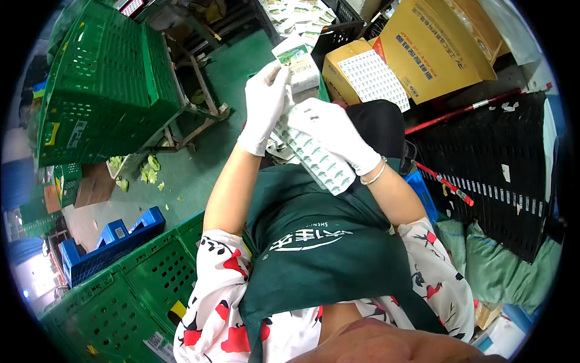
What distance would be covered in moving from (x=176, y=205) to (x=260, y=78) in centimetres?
136.2

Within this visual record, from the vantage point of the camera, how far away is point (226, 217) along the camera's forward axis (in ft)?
1.04

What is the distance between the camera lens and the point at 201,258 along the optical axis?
0.906 feet

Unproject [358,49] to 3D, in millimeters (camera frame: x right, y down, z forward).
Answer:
(313, -569, 622)

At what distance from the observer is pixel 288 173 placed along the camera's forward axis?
56.4 centimetres

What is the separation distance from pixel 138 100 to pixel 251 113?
19.39 inches

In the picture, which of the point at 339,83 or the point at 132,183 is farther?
the point at 132,183

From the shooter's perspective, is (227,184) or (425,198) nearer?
(227,184)

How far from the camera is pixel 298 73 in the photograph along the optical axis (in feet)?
0.91

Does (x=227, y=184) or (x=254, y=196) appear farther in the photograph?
(x=254, y=196)

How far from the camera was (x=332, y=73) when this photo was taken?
0.72m

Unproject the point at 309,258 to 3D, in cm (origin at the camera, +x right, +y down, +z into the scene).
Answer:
(3.2, 10.9, 24.1)

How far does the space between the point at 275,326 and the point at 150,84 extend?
2.488ft

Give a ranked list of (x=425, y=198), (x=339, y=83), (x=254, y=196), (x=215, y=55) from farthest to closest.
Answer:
(x=215, y=55), (x=425, y=198), (x=339, y=83), (x=254, y=196)

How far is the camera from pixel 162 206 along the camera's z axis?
4.172 ft

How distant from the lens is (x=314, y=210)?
1.405 ft

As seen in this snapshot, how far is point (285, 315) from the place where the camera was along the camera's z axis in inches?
7.02

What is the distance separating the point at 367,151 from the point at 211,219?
0.973ft

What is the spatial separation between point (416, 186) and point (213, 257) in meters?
1.14

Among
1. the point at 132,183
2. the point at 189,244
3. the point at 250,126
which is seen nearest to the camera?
the point at 250,126

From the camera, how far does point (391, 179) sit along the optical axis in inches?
11.11

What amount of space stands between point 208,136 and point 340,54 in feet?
3.18

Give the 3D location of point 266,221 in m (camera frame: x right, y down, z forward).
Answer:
(-0.059, 0.121, 0.535)
